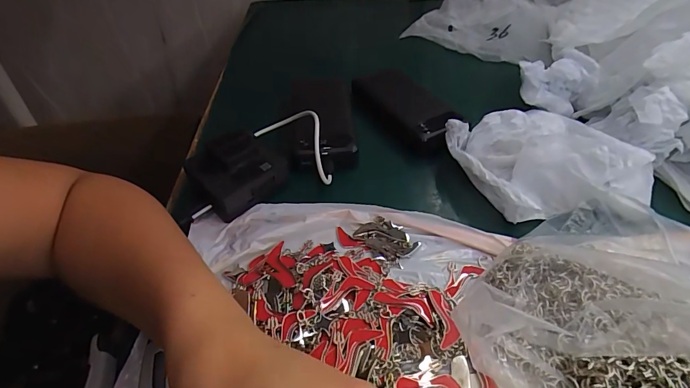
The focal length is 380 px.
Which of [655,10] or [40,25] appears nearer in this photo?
[655,10]

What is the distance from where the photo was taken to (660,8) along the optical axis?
374 millimetres

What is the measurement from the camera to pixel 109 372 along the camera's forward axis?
0.248 meters

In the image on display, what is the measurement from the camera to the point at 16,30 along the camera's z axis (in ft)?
2.893

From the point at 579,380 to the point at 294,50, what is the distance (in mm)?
773

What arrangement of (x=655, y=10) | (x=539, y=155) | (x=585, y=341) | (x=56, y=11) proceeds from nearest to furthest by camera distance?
(x=585, y=341) → (x=539, y=155) → (x=655, y=10) → (x=56, y=11)

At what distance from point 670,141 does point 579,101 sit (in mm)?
127

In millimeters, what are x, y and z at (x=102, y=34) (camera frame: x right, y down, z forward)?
(-590, -387, 918)

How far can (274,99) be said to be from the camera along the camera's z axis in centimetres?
101.0

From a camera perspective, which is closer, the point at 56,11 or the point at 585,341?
the point at 585,341

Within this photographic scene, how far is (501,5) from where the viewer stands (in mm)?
596

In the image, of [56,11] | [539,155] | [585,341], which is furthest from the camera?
[56,11]

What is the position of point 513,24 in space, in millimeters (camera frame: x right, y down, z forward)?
(252, -253, 565)

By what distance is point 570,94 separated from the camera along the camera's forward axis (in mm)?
425

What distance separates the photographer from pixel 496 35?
0.565m

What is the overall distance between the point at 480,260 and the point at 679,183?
0.217 metres

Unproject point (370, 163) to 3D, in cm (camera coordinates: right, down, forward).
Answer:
(3.0, -3.6, 44.6)

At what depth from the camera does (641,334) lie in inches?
9.04

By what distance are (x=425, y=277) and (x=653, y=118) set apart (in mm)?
241

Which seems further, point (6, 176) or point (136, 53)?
point (136, 53)

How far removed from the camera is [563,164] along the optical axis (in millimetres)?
328

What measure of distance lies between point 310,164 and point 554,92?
0.933 ft

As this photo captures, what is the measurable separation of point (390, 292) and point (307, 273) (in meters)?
0.068
